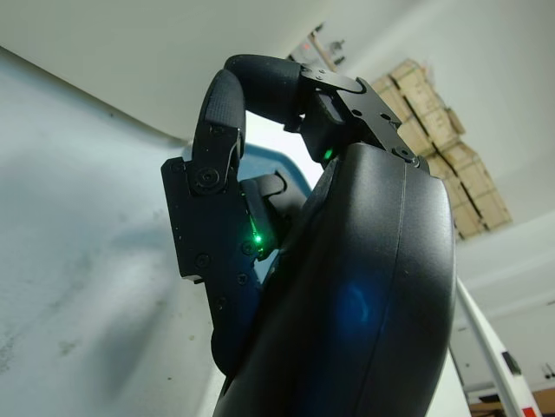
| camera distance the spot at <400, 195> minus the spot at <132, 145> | -8.5 cm |
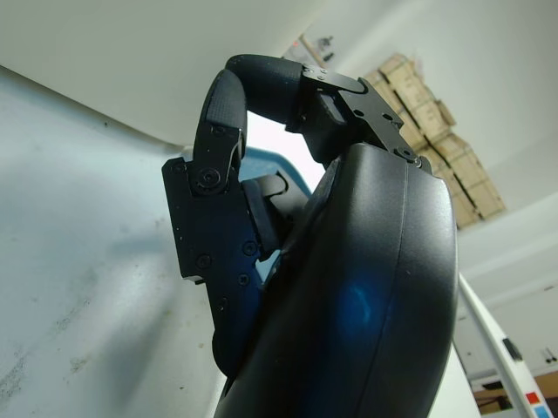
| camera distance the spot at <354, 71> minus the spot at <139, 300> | 245.7 cm |
